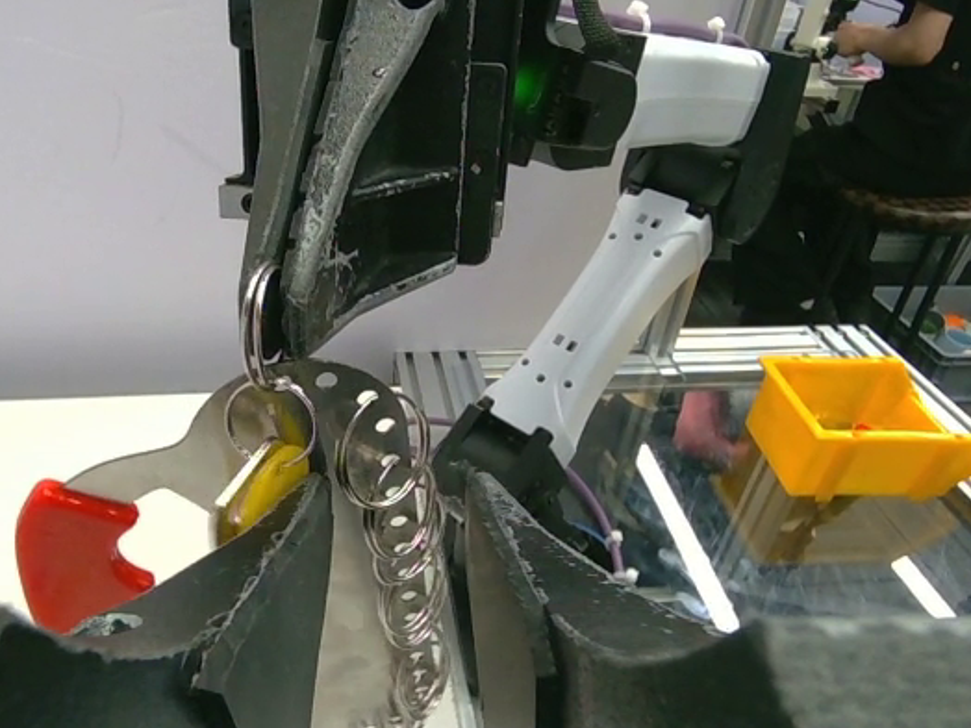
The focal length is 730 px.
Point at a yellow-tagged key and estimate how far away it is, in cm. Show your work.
Position in the image: (275, 471)
Endpoints: (216, 541), (295, 446)
Apparent span = √((295 − 216)² + (541 − 446)²) = 124 px
Physical span ≈ 2.4 cm
Depth = focal length × physical span / apparent span = 730 × 2.4 / 124 = 14.1 cm
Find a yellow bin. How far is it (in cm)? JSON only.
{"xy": [855, 402], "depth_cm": 70.6}
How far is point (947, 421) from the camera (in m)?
0.712
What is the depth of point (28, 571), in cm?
15.0
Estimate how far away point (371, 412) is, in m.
0.147
